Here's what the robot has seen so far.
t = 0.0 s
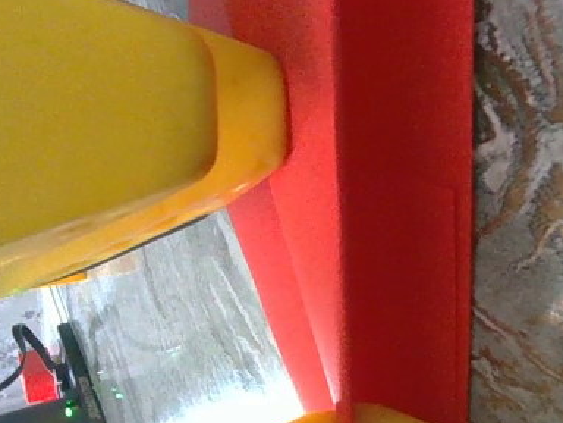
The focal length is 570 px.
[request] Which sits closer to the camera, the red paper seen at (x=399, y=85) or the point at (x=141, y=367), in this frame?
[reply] The closer one is the red paper seen at (x=399, y=85).
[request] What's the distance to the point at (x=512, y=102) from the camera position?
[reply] About 6.6 cm from the camera.
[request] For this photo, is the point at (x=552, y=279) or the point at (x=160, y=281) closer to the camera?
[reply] Closer: the point at (x=552, y=279)
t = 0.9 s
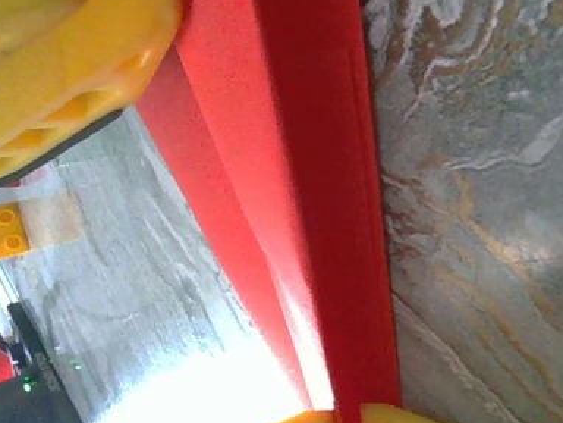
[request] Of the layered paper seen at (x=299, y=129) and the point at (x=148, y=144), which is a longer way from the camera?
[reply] Probably the point at (x=148, y=144).
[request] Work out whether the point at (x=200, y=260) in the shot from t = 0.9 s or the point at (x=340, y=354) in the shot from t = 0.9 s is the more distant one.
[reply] That's the point at (x=200, y=260) in the shot from t = 0.9 s.
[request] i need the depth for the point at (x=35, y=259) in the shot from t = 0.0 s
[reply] About 9.6 cm.
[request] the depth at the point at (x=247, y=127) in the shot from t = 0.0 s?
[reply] 7.9 cm.
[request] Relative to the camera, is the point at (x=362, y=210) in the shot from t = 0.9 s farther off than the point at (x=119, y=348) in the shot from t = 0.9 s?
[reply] no
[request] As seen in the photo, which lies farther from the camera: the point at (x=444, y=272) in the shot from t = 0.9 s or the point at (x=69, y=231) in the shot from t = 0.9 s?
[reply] It's the point at (x=69, y=231) in the shot from t = 0.9 s.
